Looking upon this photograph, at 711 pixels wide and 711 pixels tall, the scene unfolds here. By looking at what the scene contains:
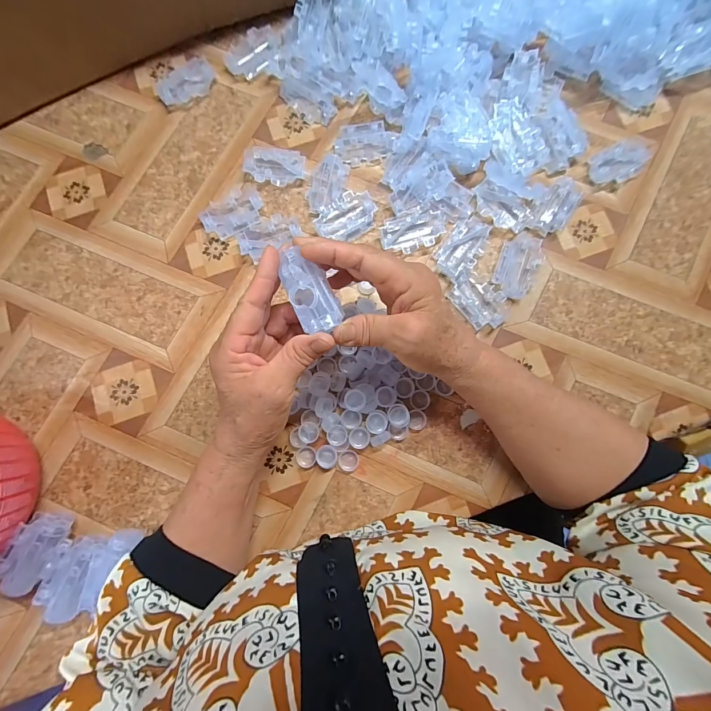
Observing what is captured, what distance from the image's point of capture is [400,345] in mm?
244

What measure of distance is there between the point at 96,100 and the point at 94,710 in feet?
1.878

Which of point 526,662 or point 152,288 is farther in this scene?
point 152,288

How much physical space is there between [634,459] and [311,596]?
0.263 meters

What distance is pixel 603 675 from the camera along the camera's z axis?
0.164m

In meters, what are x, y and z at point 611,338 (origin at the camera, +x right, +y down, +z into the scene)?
(0.273, -0.019, 0.360)

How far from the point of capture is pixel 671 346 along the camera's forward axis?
1.177 feet

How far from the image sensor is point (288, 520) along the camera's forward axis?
334 millimetres

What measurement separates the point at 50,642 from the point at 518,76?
754 mm

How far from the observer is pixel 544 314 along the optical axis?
365mm

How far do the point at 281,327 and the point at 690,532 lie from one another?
328mm

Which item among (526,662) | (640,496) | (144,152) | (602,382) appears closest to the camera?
(526,662)

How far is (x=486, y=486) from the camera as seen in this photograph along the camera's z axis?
1.105 ft

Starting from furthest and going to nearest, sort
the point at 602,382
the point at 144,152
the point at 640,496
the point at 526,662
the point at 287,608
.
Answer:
1. the point at 144,152
2. the point at 602,382
3. the point at 640,496
4. the point at 287,608
5. the point at 526,662

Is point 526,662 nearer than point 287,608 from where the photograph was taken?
Yes

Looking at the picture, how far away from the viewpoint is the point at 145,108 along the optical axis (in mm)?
398

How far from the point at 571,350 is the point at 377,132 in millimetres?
321

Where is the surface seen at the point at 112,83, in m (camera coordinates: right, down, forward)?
(-0.290, -0.325, 0.402)

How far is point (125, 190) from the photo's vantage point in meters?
0.382

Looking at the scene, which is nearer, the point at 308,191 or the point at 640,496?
the point at 640,496

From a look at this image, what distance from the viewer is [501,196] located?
37.5cm

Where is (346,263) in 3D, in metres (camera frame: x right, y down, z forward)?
(-0.007, -0.067, 0.244)

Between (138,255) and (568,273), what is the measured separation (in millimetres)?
473
